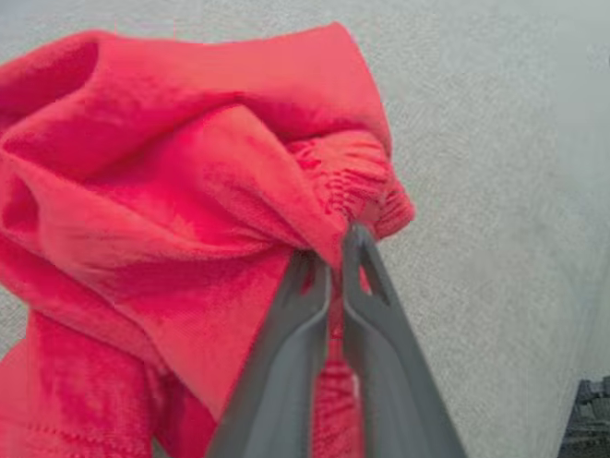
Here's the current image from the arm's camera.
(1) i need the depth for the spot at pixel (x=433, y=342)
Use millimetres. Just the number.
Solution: 228
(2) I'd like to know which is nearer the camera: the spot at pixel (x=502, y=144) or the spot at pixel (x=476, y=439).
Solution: spot at pixel (x=476, y=439)
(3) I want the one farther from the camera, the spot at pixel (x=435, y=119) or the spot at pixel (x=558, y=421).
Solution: spot at pixel (x=435, y=119)
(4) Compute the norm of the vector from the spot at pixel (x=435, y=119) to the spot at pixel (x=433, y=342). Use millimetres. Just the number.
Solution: 151
